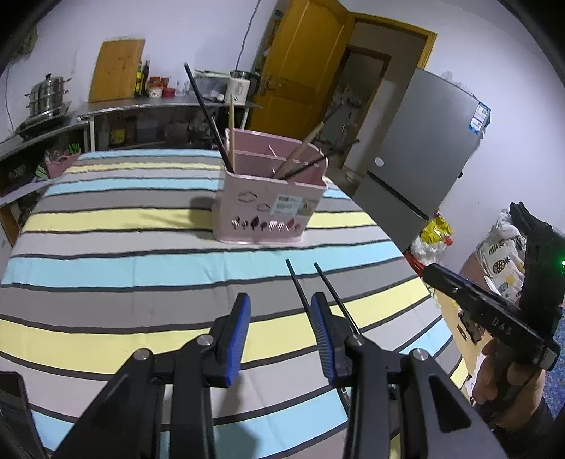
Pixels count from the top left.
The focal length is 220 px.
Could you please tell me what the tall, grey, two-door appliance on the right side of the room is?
A refrigerator.
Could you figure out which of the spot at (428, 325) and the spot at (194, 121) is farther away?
spot at (194, 121)
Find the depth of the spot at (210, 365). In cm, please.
6.6
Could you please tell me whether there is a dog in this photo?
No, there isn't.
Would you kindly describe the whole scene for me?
This is a kitchen-like room with a table covered in a striped cloth of yellow, blue and grey bands. A pink container with sticks in it stands on the table, and two thin dark sticks lie nearby. Dark gripper jaws reach in from the bottom, a hand holds a black device at the right, and shelves and an open door are in the background.
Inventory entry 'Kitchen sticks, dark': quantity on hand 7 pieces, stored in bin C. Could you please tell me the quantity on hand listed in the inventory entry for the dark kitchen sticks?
The quantity on hand is 7 pieces.
